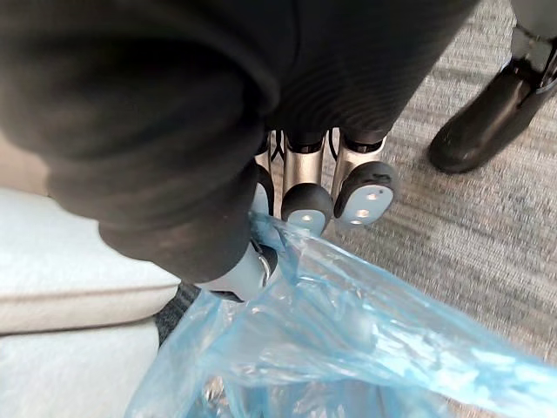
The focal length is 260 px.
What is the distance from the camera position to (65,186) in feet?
0.151

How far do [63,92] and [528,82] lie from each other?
0.399m

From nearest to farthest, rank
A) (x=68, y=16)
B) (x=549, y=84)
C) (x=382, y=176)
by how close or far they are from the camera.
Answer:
(x=68, y=16) < (x=382, y=176) < (x=549, y=84)

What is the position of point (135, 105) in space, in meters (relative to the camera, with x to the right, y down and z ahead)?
(-0.020, -0.017, 0.039)

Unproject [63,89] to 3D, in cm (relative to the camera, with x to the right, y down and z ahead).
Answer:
(-2.8, -1.7, 3.5)

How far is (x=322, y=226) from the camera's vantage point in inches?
4.63

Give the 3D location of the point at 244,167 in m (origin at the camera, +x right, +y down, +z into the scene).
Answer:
(-0.006, -0.012, 0.062)

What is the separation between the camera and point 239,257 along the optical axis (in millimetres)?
78

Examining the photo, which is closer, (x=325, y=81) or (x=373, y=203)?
(x=325, y=81)

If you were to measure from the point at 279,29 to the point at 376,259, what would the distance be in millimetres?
371

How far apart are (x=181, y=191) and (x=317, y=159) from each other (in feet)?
0.260

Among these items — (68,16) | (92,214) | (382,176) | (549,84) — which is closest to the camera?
(68,16)

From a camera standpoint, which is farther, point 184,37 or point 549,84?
point 549,84

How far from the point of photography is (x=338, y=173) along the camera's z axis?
11.8cm

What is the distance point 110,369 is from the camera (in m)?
0.246

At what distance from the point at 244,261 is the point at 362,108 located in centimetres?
5.8

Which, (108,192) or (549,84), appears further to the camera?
(549,84)

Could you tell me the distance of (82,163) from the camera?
1.67 inches

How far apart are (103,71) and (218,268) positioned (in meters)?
0.051

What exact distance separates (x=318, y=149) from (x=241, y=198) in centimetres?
6.3

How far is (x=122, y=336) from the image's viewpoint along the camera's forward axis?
269mm

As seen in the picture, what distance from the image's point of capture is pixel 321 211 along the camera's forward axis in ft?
0.363

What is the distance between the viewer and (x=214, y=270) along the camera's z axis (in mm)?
73
